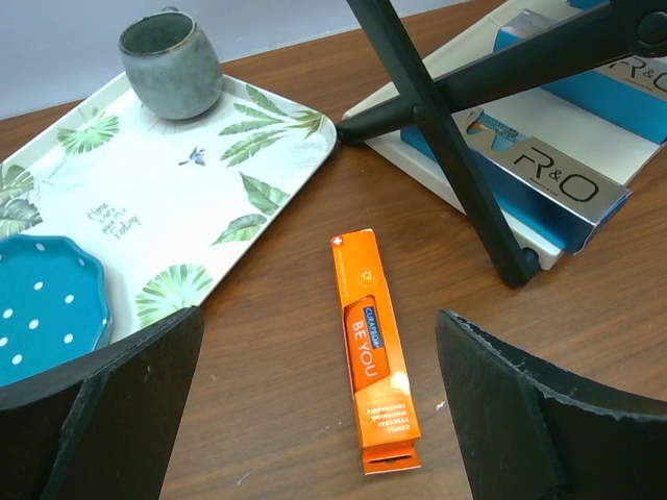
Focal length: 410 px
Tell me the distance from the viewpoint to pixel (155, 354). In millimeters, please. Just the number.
109
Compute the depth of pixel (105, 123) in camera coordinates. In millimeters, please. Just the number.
473
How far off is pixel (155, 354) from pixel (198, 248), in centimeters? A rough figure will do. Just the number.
28
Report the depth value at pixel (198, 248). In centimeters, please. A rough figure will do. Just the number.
37
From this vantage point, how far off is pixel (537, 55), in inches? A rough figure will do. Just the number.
8
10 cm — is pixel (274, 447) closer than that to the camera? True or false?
false
